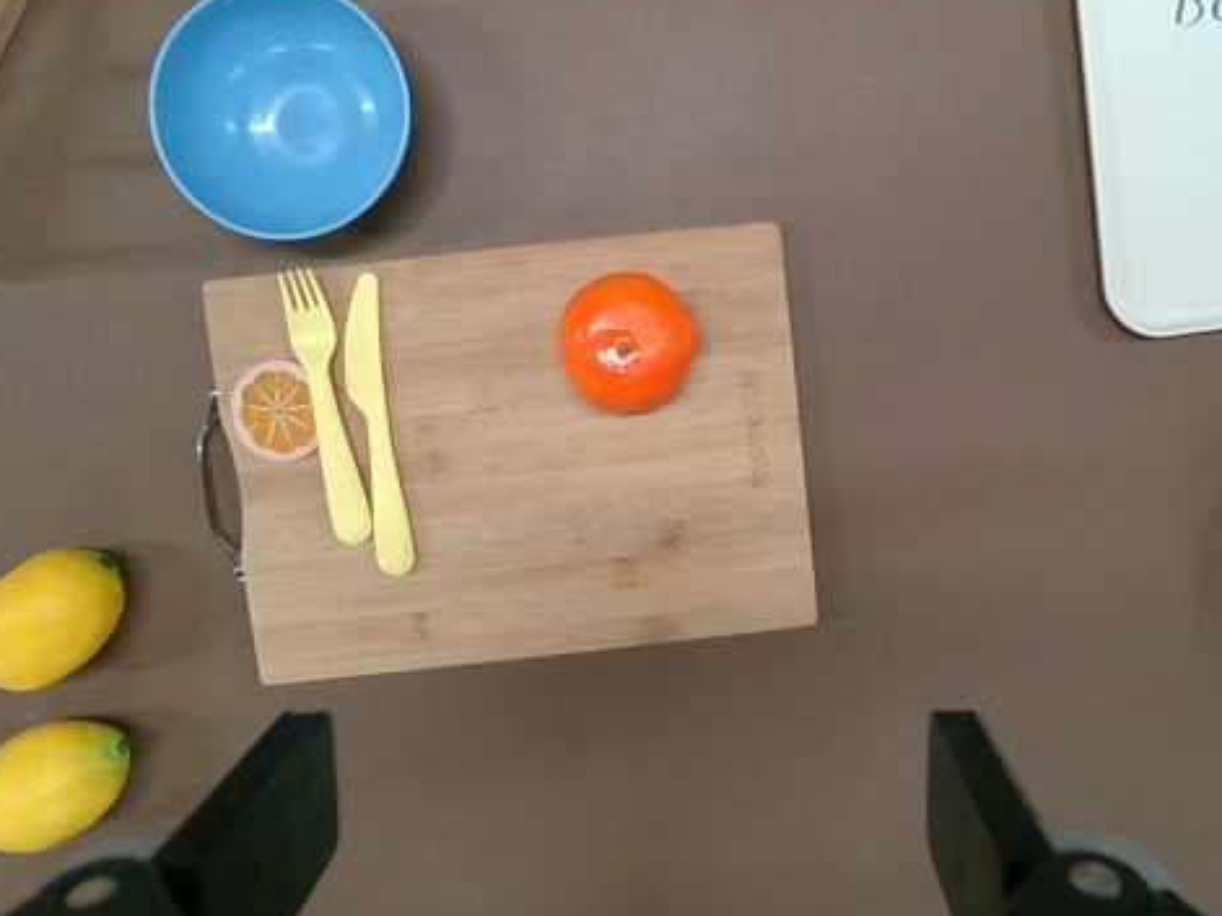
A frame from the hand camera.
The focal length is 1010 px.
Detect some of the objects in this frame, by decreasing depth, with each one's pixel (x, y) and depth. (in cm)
1. wooden cutting board: [546, 522]; 58.0 cm
2. orange slice: [271, 413]; 56.7 cm
3. yellow knife: [364, 361]; 56.4 cm
4. yellow fork: [312, 330]; 56.0 cm
5. orange tomato: [629, 341]; 51.6 cm

